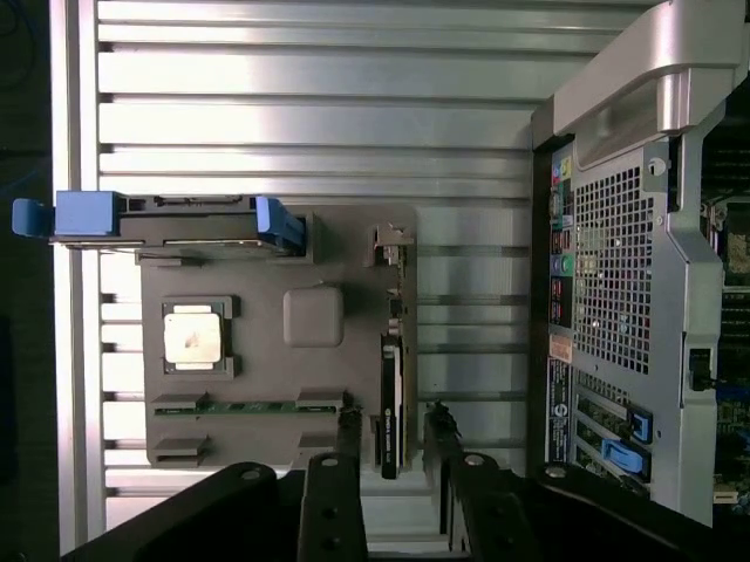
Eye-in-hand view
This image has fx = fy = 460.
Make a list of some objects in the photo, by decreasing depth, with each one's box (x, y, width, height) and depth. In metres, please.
1. gray plastic board: [141, 205, 276, 261], 0.367 m
2. green RAM stick: [155, 402, 181, 14], 0.350 m
3. silver computer case: [531, 0, 218, 525], 0.267 m

